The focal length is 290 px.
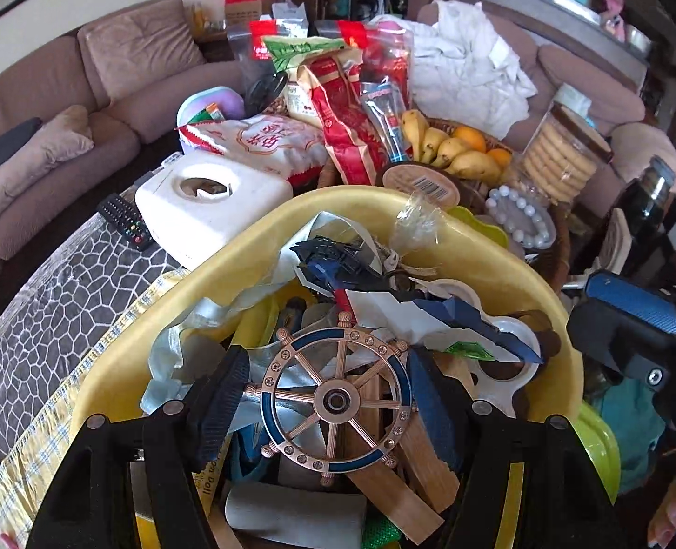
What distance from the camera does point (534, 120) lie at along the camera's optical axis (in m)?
0.848

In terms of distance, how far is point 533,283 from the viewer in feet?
0.487

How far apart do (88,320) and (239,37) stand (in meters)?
0.545

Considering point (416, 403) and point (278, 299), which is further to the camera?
point (278, 299)

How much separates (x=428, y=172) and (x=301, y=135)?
204 mm

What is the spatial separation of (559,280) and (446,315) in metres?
0.253

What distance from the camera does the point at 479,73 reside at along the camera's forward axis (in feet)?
2.693

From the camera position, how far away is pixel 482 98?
823 mm

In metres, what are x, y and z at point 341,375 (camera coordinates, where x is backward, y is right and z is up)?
(-0.109, 0.001, -0.040)

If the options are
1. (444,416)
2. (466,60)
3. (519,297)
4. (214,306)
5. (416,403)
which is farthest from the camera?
(466,60)

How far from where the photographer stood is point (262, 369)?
0.364 ft

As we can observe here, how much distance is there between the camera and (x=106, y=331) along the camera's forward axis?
0.254 metres

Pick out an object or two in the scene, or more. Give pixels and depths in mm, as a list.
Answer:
- white tissue box [208, 205]: 246 mm
- yellow tub [469, 256]: 170 mm
- gray roll [297, 517]: 77 mm

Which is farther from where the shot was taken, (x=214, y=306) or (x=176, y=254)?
(x=176, y=254)

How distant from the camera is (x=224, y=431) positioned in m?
0.077

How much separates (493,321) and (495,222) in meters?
0.175

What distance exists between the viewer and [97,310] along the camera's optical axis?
0.267 m

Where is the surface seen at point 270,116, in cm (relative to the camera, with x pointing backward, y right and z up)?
(-41.7, -11.0, 26.3)
